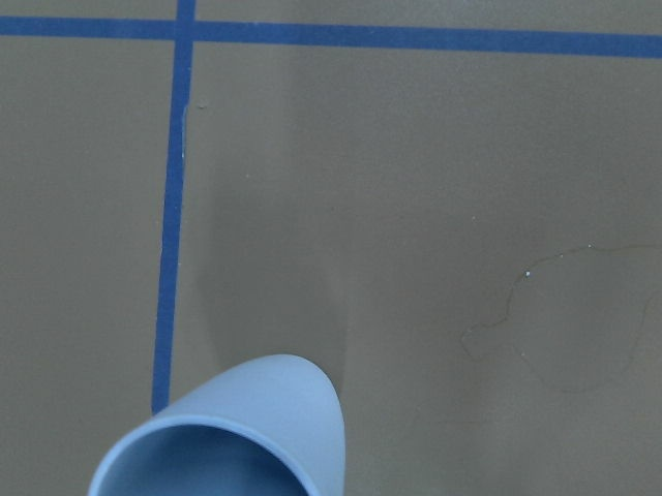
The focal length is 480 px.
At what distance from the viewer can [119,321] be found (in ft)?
0.854

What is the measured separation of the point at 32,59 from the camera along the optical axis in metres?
0.256

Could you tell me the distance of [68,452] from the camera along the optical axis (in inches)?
10.69

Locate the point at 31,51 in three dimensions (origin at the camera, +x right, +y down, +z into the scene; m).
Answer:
(-0.161, -0.105, 0.255)

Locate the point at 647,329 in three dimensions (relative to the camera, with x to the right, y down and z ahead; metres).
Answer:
(0.148, 0.039, 0.223)

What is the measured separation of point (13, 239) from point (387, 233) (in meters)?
0.207

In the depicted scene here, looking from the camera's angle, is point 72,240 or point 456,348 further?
point 72,240

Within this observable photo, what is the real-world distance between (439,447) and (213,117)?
20.4 centimetres

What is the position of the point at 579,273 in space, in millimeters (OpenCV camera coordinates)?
(117, 13, 225)

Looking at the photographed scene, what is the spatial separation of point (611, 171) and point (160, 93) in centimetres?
22.4

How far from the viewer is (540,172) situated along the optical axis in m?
0.224

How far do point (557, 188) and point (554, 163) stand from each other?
12 millimetres

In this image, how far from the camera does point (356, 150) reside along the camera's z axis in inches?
9.25

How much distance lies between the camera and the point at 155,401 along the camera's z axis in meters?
0.261

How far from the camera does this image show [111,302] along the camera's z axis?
0.854ft

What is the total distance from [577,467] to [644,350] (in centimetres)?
6.6

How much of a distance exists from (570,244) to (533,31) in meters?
0.100

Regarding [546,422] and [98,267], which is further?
[98,267]

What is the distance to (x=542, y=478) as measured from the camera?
0.236 meters

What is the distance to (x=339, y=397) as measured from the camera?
0.805 feet
